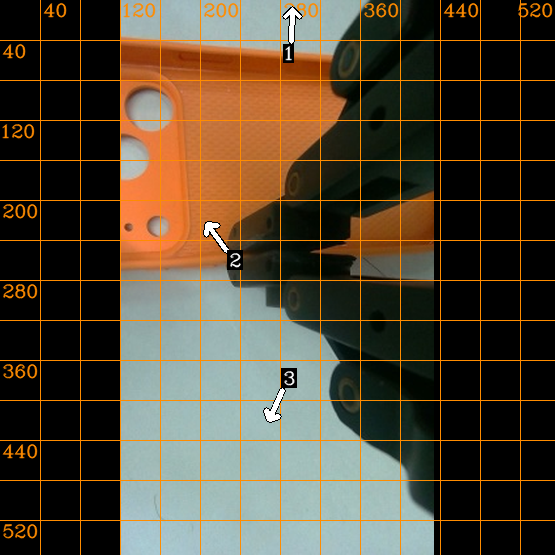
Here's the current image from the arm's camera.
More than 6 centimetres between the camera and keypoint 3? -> yes
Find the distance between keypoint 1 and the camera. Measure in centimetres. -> 11 centimetres
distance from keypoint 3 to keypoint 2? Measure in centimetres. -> 8 centimetres
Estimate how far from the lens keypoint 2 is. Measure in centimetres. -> 10 centimetres
